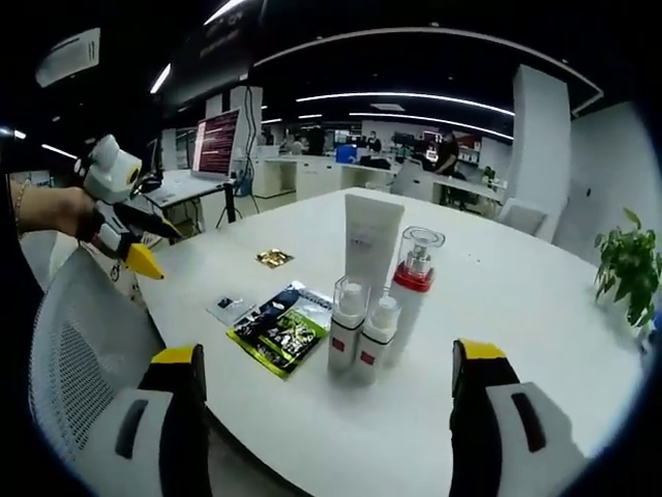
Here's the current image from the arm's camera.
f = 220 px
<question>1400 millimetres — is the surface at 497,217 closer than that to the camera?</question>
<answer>yep</answer>
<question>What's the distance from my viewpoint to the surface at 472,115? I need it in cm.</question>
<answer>Around 390.4 centimetres.</answer>
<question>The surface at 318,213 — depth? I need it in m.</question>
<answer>Somewhere near 0.775 metres.</answer>
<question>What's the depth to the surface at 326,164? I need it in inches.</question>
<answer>Its depth is about 109.3 inches.</answer>
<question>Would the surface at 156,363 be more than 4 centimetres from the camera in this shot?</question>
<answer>yep</answer>
